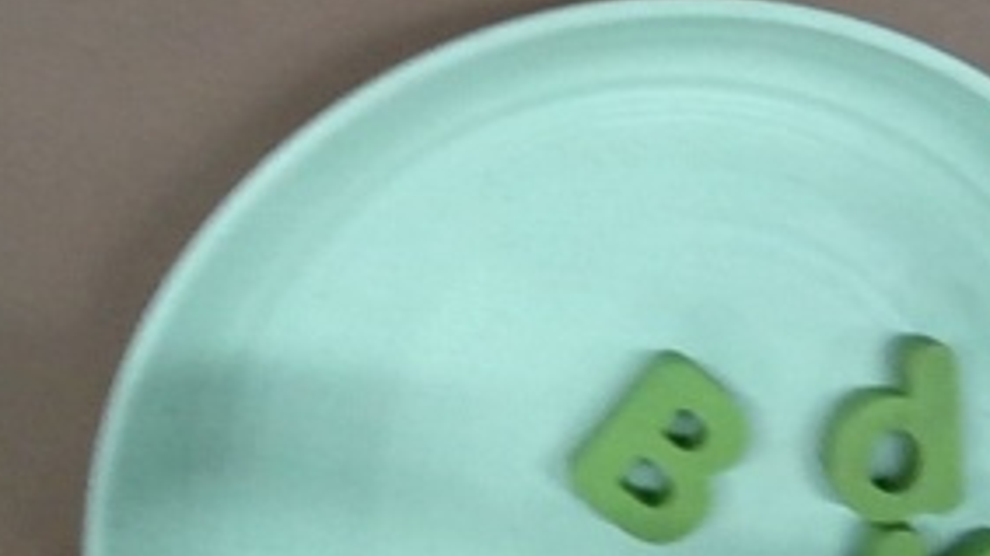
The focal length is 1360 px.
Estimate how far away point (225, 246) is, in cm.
21.6
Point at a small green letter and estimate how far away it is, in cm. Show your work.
Location: (673, 431)
Edge pixels: (612, 518), (719, 384)
Apparent span = √((719 - 612)² + (518 - 384)²) = 171 px
Actual span ≈ 3.1 cm
Depth = focal length × actual span / apparent span = 1360 × 3.1 / 171 = 24.7 cm
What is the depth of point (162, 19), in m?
0.234
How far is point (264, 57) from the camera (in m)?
0.236
